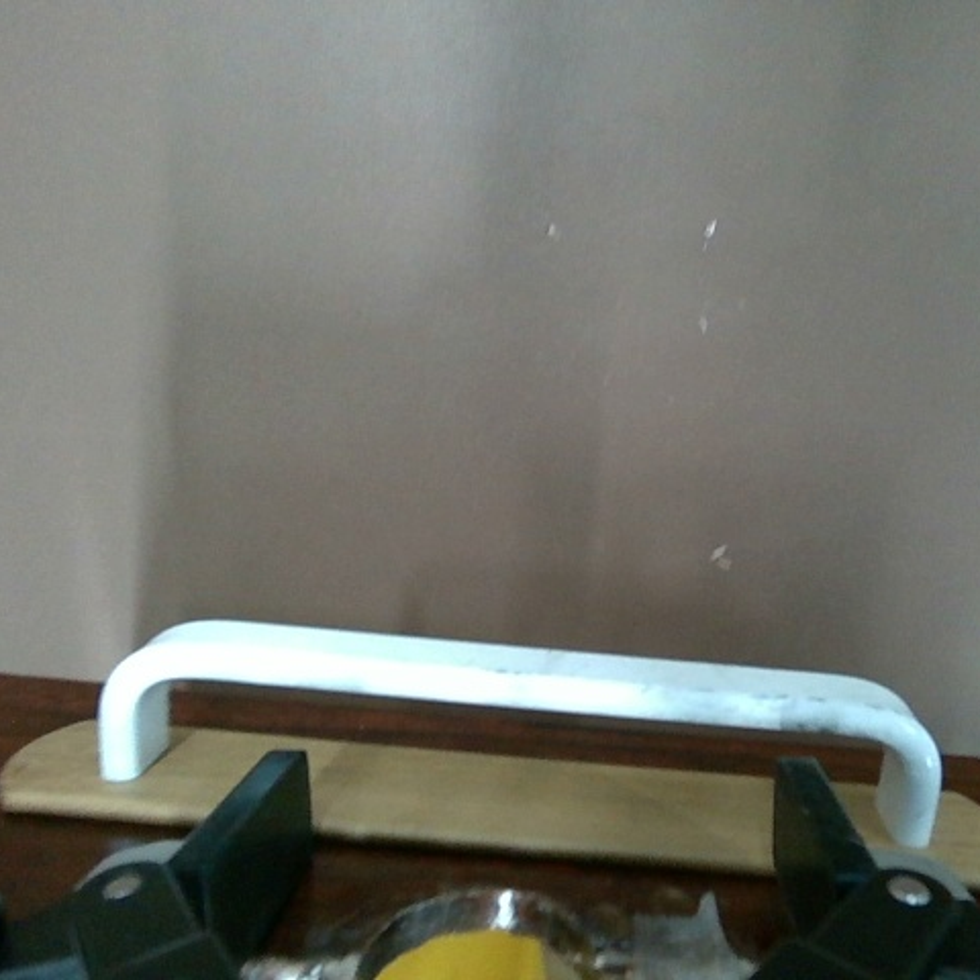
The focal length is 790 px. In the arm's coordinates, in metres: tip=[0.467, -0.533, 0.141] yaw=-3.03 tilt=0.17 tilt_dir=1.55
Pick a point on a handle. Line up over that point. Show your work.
Handle: at (523, 684)
Spot straight below the gripper: (540, 797)
Gap right in the image ≈ -0.002 m
Gap up in the image ≈ 0.028 m
Image right, in the arm's axes = (cos(yaw), sin(yaw)) = (cos(-3.03), sin(-3.03)) = (-0.994, -0.111)
Image up, in the arm's axes = (-sin(yaw), cos(yaw)) = (0.111, -0.994)
Move = gap right · image right + gap up · image up = -0.002 · (-0.994, -0.111) + 0.028 · (0.111, -0.994) = (0.005, -0.028) m
Goal = tip + move = (0.467, -0.533) + (0.005, -0.028) = (0.472, -0.561) m
Length of the move = √(0.005² + (-0.028)²) = 0.028 m
Lined up before moving (within 0.02 m)? 0.028 ≥ 0.02, so no
